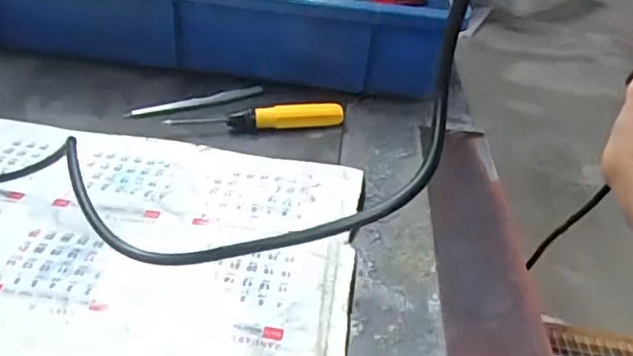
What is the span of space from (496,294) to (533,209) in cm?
135.0

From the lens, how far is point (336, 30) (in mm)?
450

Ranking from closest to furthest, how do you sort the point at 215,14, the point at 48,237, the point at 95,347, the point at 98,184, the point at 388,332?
the point at 95,347
the point at 388,332
the point at 48,237
the point at 98,184
the point at 215,14

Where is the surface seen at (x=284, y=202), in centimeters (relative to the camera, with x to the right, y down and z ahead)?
(-1.9, 1.4, 35.8)

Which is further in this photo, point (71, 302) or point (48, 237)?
point (48, 237)

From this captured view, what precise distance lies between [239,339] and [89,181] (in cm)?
15.8

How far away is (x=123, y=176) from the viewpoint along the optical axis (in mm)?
367

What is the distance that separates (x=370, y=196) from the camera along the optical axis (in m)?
0.372

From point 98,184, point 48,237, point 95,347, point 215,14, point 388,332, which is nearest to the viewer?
point 95,347

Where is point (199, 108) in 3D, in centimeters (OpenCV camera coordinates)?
(-8.7, -5.2, 44.4)

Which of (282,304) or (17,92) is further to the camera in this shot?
(17,92)

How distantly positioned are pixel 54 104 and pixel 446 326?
323 mm

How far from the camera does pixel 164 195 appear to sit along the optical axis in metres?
0.351

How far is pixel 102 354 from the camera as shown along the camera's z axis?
0.254m

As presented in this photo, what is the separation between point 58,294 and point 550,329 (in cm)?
66.1

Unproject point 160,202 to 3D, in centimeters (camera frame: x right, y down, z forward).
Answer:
(-9.1, 1.4, 34.7)

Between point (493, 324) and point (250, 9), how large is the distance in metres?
0.278

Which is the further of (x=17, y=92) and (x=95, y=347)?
(x=17, y=92)

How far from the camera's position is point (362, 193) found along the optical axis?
1.206 feet

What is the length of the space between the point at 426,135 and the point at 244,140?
0.134 metres

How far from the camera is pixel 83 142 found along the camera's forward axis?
1.294 feet

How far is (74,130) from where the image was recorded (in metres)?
0.409

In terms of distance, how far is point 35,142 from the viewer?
15.19 inches
